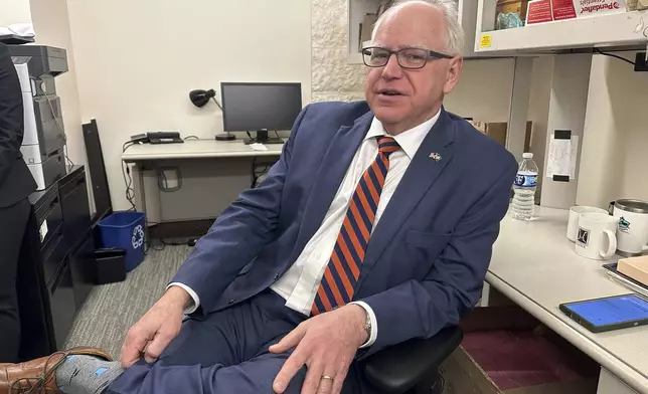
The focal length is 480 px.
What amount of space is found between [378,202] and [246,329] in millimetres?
476

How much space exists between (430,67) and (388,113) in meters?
0.15

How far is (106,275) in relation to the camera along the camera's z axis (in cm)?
291

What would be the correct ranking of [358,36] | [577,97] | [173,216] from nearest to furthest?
[577,97], [358,36], [173,216]

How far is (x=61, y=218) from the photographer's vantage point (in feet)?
7.52

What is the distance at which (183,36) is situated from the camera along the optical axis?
361cm

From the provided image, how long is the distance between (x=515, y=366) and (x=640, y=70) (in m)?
1.01

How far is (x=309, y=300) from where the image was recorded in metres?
1.24

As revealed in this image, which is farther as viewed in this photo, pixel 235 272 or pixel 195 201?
pixel 195 201

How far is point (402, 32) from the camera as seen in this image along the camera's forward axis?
1.21 metres

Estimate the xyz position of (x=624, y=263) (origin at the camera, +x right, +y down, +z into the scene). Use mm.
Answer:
(731, 163, 1165)

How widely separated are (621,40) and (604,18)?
0.07 metres

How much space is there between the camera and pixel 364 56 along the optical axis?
134cm

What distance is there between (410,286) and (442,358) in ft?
0.56

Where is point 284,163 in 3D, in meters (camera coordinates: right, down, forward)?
(-0.12, -0.10, 1.44)

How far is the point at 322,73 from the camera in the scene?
12.7ft

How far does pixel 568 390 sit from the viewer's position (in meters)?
1.23

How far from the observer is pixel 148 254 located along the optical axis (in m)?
3.41

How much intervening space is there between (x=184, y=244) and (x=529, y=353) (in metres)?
2.79

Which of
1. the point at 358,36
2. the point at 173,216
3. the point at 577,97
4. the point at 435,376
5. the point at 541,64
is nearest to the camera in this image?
the point at 435,376

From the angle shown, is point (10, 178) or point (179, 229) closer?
point (10, 178)

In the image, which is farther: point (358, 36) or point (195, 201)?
point (195, 201)

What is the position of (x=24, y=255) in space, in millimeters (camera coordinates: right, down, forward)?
(-1177, 232, 1882)
